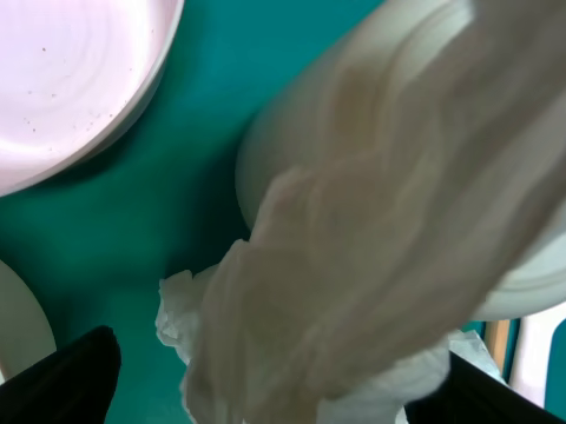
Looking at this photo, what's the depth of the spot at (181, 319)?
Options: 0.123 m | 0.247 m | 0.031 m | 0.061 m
0.123 m
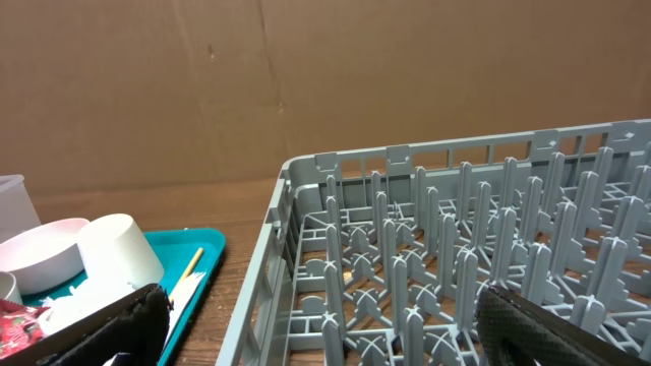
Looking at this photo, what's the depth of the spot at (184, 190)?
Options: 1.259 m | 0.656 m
0.656 m
